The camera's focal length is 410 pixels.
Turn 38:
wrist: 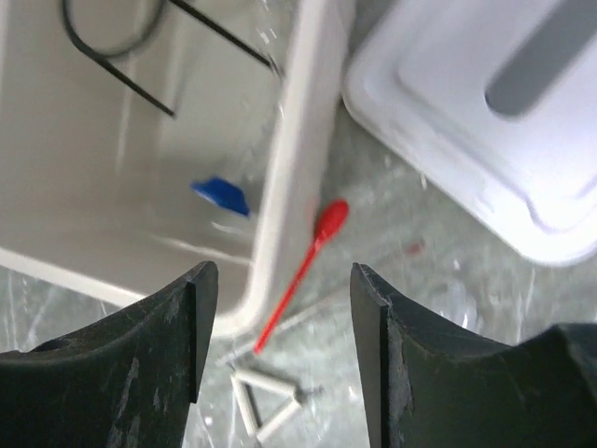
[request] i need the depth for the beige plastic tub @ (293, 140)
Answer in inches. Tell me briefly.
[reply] Depth: 7.5 in.
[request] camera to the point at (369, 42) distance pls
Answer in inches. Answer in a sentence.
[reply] It's 11.9 in away.
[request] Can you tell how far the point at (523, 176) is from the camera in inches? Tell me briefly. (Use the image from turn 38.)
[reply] About 10.7 in.
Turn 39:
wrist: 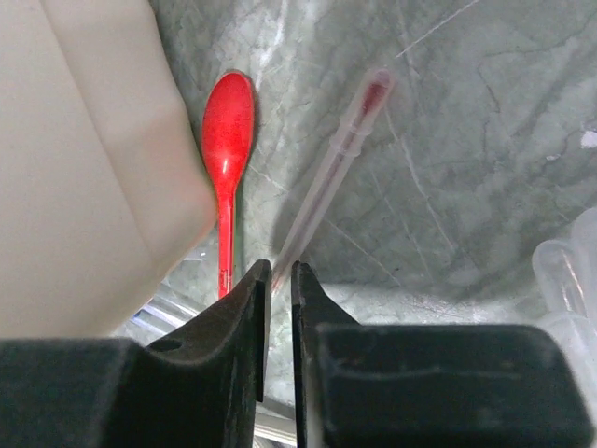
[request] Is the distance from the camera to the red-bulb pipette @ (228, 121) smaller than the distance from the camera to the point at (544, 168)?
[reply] No.
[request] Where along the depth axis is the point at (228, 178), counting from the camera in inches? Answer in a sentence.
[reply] It's about 5.4 in away.
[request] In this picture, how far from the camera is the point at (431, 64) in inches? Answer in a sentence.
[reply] That's 3.8 in.
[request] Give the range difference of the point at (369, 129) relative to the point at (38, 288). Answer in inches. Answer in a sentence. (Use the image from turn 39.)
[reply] The point at (369, 129) sits 0.8 in further back.
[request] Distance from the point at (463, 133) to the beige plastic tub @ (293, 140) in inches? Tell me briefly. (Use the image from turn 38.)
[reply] ~6.0 in
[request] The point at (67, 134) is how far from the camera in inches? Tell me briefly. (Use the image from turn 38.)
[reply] Around 11.8 in.
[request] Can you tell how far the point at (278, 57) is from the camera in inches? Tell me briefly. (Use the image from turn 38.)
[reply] Somewhere near 13.3 in.
